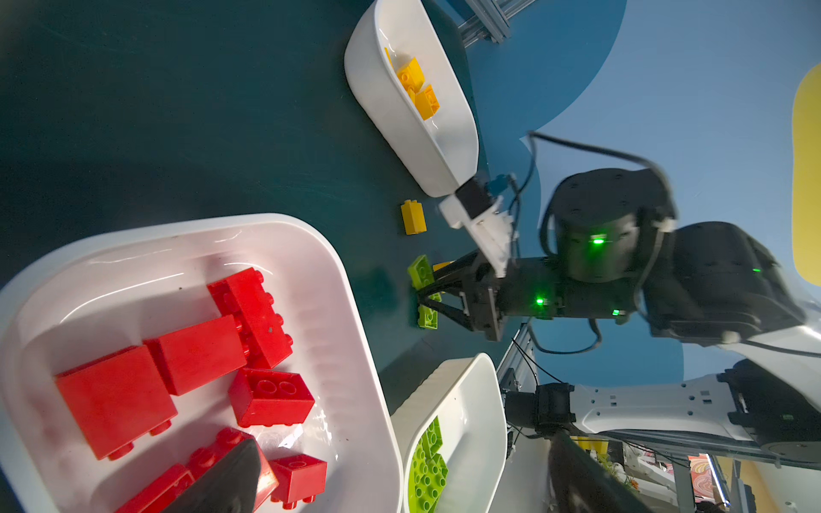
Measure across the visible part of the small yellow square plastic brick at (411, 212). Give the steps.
Actual size ≈ 4.3 cm
Opposite edges: (409, 200), (417, 233)
Size in pixels = √((417 - 409)² + (233 - 200)²) = 34 px
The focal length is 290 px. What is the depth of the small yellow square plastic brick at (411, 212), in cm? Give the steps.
Distance = focal length × actual size / size in pixels = 290 × 4.3 / 34 = 36.7 cm
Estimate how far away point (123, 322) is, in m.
0.160
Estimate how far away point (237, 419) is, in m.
0.185
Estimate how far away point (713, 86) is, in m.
0.537
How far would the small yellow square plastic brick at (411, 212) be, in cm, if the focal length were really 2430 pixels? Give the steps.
Distance = focal length × actual size / size in pixels = 2430 × 4.3 / 34 = 307.3 cm
